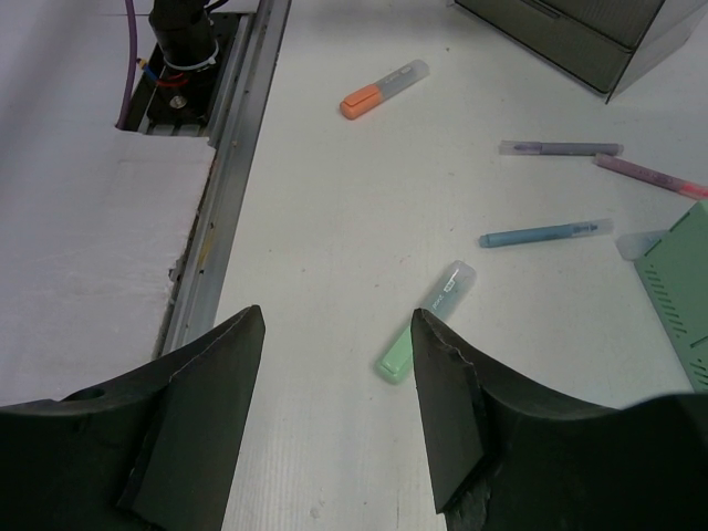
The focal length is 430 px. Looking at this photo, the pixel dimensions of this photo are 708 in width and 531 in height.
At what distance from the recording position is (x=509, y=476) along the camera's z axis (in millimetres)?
60

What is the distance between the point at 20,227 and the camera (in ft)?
1.376

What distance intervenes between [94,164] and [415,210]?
1.123 feet

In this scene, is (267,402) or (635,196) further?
(635,196)

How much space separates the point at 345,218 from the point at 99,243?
23.3 cm

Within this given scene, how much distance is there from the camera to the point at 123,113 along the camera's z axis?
1.617ft

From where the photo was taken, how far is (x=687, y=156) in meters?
0.427

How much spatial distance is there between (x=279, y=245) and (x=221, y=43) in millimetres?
320

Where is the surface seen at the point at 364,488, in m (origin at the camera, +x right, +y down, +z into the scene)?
(0.007, 0.149, 0.296)

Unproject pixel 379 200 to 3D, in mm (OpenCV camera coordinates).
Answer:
(25, -68, 416)

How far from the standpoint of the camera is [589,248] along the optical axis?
0.381 metres

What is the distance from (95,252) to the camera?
1.308 ft

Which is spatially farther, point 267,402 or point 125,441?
point 267,402

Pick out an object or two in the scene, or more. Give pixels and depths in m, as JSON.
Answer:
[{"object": "green highlighter", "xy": [398, 355], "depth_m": 0.327}]

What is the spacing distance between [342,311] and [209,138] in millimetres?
254

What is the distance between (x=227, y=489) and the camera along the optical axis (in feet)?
0.374

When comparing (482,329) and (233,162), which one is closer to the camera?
(482,329)

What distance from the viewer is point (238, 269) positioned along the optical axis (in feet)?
1.265
